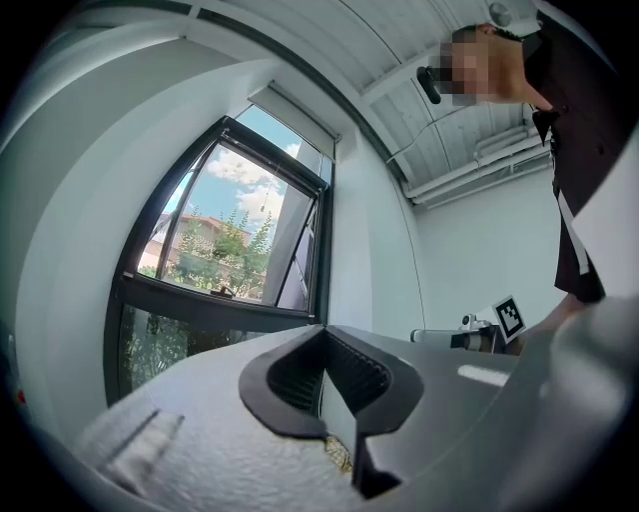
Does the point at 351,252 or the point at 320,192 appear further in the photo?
the point at 320,192

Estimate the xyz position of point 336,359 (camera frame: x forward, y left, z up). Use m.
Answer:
(0.087, -0.011, -0.070)

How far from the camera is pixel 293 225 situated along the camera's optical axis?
3.039ft

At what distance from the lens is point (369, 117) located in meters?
1.01

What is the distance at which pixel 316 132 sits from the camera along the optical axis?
3.171ft

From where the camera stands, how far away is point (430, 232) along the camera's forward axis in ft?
5.54

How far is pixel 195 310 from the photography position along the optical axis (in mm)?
355

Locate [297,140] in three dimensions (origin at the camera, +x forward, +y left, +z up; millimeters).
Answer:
(955, 168, 838)

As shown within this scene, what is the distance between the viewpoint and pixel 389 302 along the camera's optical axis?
619 mm

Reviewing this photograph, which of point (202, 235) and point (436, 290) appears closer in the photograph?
point (202, 235)

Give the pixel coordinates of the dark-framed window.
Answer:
(225, 235)

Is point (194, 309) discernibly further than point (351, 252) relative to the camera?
No

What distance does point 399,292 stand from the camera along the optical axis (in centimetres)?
73.2

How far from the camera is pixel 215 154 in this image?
58.0 cm

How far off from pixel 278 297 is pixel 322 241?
416 mm

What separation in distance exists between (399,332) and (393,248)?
17.80 inches

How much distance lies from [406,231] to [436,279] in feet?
2.79

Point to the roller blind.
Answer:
[293,112]

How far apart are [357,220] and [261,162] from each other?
59.4 cm
